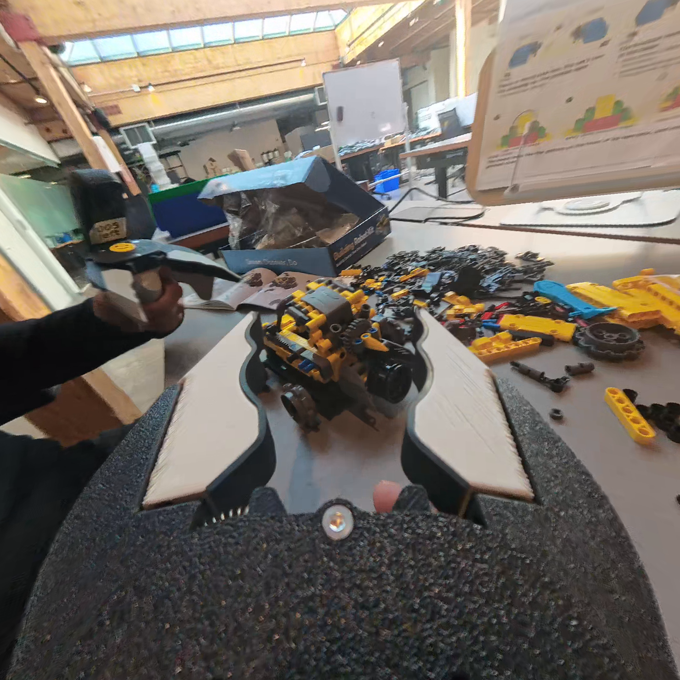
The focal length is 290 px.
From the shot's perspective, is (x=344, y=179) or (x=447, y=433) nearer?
(x=447, y=433)

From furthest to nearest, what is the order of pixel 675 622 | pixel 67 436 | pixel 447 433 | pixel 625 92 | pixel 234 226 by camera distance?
pixel 67 436
pixel 234 226
pixel 625 92
pixel 675 622
pixel 447 433

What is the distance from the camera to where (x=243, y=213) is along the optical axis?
0.597 m

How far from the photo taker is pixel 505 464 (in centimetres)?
6.6

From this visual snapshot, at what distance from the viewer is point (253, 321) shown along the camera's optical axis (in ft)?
0.398

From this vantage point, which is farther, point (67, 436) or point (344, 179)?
point (67, 436)

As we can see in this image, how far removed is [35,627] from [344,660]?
0.046 m

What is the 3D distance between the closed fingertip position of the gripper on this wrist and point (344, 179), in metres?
0.423

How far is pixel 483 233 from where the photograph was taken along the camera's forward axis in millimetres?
514

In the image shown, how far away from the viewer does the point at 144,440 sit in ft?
0.232

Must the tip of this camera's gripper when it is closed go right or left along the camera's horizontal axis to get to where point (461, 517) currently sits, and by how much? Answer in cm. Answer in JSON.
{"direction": "right", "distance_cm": 2.8}

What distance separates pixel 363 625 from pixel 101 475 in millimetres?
61

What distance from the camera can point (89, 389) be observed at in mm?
901

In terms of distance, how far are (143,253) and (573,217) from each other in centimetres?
63.5

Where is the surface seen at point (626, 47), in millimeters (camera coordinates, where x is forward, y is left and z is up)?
(351, -352, 359)

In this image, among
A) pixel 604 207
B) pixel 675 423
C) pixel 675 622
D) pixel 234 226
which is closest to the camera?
pixel 675 622

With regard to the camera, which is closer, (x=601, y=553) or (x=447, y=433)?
(x=601, y=553)

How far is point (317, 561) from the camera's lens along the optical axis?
4.7cm

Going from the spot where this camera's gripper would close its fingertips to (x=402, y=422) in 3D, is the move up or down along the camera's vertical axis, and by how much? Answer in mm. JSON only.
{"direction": "down", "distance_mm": 77}

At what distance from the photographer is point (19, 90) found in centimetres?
472.0

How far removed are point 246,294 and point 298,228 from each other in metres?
0.176

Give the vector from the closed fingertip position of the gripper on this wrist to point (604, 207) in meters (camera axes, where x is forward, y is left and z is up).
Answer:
(0.301, -0.421, 0.197)

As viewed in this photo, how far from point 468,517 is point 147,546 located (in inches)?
2.52

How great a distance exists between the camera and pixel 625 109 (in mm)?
355

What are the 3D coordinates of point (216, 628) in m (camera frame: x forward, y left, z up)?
(0.040, 0.017, -0.040)

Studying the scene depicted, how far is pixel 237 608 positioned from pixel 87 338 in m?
0.480

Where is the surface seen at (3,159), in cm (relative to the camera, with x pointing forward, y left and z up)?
(462.3, 545.0, 292.4)
